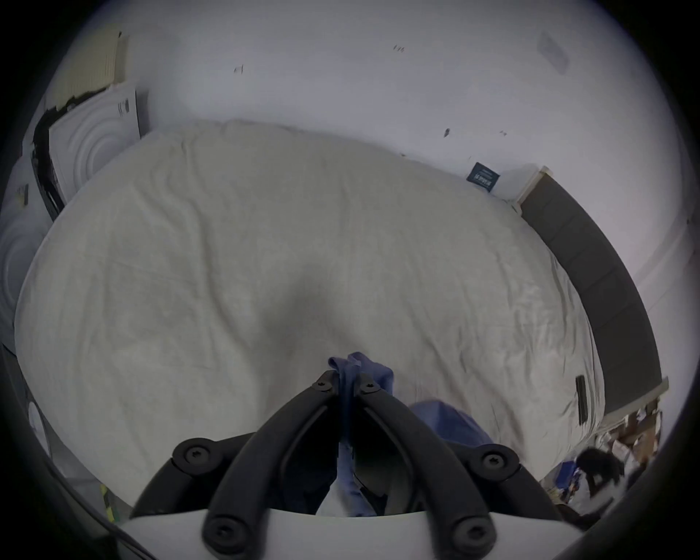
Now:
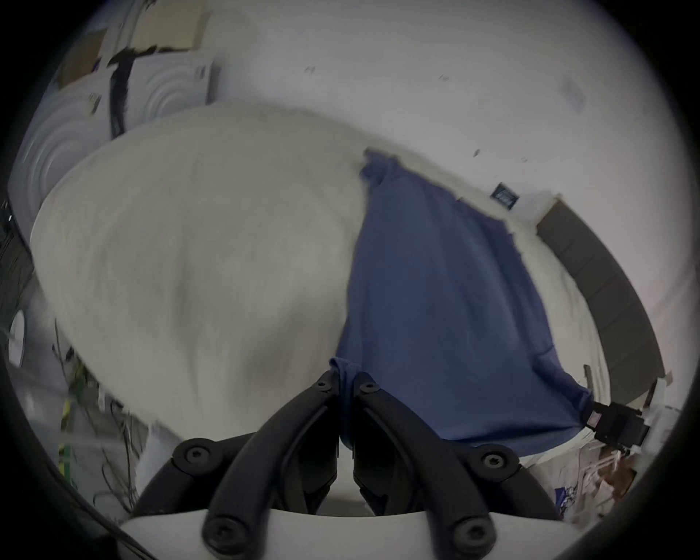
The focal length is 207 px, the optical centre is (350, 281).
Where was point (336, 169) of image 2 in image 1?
[249, 239]
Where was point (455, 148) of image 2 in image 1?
[420, 132]
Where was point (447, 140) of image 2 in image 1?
[409, 124]
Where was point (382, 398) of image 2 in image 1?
on the gripper
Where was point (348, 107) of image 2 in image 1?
[288, 105]
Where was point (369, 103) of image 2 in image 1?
[311, 96]
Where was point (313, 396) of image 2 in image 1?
on the gripper
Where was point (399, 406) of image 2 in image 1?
on the gripper
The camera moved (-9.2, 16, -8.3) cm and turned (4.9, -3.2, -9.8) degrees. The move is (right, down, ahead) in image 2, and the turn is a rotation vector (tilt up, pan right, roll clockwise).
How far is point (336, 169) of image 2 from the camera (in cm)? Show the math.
In image 1: (249, 239)
Lens distortion: too large to triangulate
Depth ~ 37.0 cm
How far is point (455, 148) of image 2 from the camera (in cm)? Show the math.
In image 1: (420, 132)
Lens distortion: too large to triangulate
Depth ~ 85.5 cm
